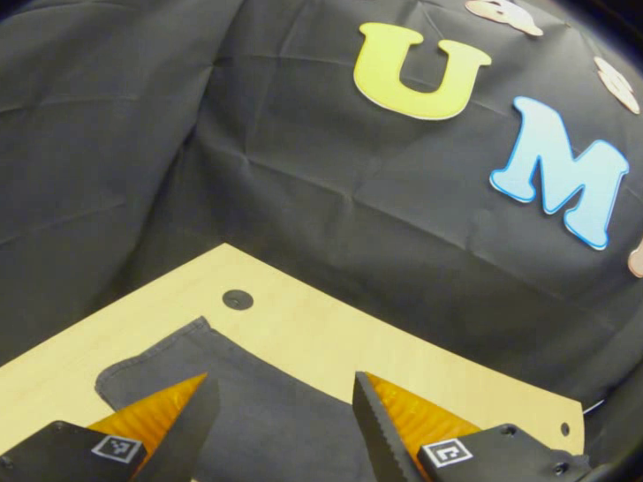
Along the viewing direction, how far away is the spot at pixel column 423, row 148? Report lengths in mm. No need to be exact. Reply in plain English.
The depth is 617 mm.
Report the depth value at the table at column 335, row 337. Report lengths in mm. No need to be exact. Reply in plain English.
Estimated at 477 mm.
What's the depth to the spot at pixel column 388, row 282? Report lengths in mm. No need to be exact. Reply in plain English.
Looks like 708 mm.
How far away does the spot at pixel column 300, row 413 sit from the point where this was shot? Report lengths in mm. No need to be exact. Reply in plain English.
Its depth is about 306 mm.
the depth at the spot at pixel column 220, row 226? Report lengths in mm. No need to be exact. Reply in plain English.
1009 mm or so.
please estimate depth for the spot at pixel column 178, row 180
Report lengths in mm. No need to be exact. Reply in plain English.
1029 mm or so.
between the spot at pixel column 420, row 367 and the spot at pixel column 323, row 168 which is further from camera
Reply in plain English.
It's the spot at pixel column 323, row 168.
